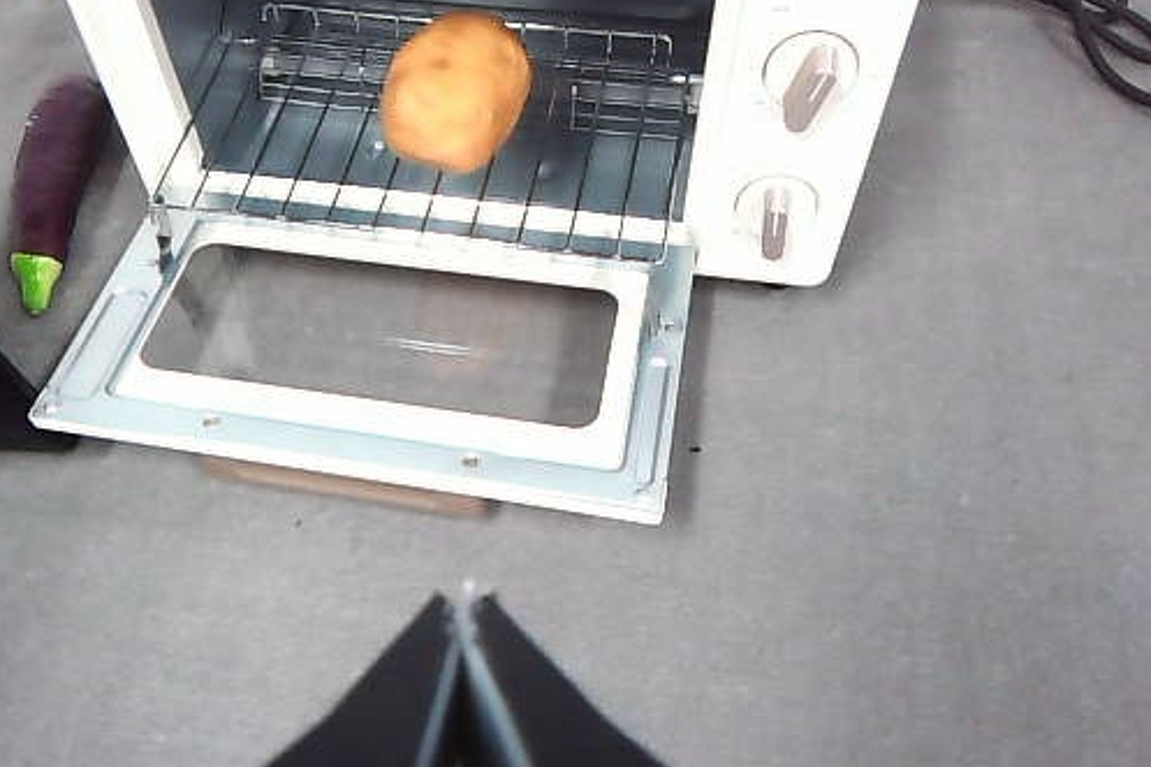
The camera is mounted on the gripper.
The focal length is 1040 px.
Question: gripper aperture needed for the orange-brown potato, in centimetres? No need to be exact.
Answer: 7

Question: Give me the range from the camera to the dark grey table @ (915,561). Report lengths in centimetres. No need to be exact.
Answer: 47

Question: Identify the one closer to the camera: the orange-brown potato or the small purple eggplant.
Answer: orange-brown potato

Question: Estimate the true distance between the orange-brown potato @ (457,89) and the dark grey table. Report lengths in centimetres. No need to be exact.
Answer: 29

